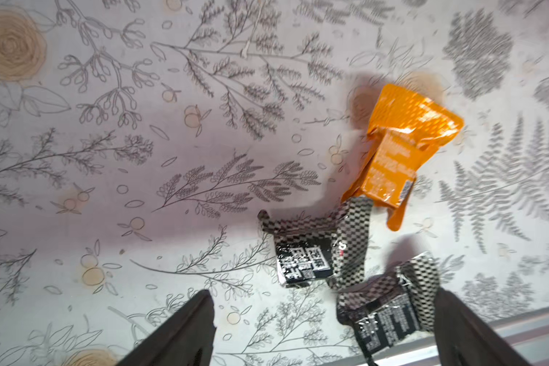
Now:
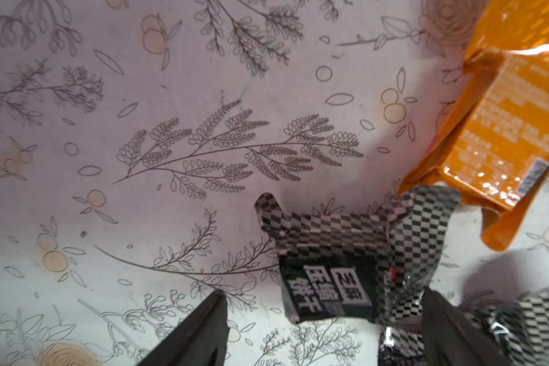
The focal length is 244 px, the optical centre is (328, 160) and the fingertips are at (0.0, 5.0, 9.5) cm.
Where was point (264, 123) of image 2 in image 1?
[260, 167]
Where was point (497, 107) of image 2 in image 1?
[385, 156]
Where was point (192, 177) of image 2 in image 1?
[211, 203]
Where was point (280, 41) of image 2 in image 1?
[271, 121]
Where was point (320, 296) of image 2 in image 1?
[300, 267]
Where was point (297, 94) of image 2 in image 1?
[280, 150]
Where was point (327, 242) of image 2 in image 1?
[303, 233]
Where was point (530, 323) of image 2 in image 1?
[417, 273]
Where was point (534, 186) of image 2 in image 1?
[407, 194]
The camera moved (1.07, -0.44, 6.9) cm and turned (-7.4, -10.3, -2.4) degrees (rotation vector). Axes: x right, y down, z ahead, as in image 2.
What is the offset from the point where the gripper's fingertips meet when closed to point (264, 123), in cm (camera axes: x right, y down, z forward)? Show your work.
Same point in image 1: (260, 167)
Lens distortion: small
Corrected for the turn = (260, 167) rotated by (7.4, 10.3, 2.4) degrees = (306, 134)
Parallax in x = 306 - 264 = 42 px
Pixels from centre = 306 - 328 = -22 px
Depth = (focal length · move right - pixels from centre · move ahead) / parallax = (244 · 1.07 - (-22) · 6.9) / 42 = (261.08 - (-151.8)) / 42 = 412.88 / 42 = 9.8 cm
Right of the camera = (x - centre x) · depth / focal length = (264 - 328) · 9.8 / 244 = -2.6 cm
Down from the camera = (y - centre y) · depth / focal length = (123 - 160) · 9.8 / 244 = -1.5 cm
From the fingertips = (right, down, depth) - fingertips = (-2.6, -1.5, 9.8) - (0.0, 5.0, 9.5) = (-2.6, -6.5, 0.3) cm
Would closing now pinch that exact spot? no
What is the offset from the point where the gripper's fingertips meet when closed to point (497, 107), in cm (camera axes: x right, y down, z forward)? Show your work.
Same point in image 1: (385, 156)
Lens distortion: small
Corrected for the turn = (385, 156) rotated by (7.4, 10.3, 2.4) degrees = (436, 126)
Parallax in x = 436 - 497 = -61 px
Pixels from centre = 436 - 328 = 108 px
Depth = (focal length · move right - pixels from centre · move ahead) / parallax = (244 · 1.07 - 108 · 6.9) / (-61) = (261.08 - 745.2) / (-61) = -484.12 / (-61) = 7.9 cm
Right of the camera = (x - centre x) · depth / focal length = (497 - 328) · 7.9 / 244 = 5.5 cm
Down from the camera = (y - centre y) · depth / focal length = (107 - 160) · 7.9 / 244 = -1.7 cm
From the fingertips = (right, down, depth) - fingertips = (5.5, -1.7, 7.9) - (0.0, 5.0, 9.5) = (5.5, -6.7, -1.6) cm
Would closing now pinch that exact spot? no
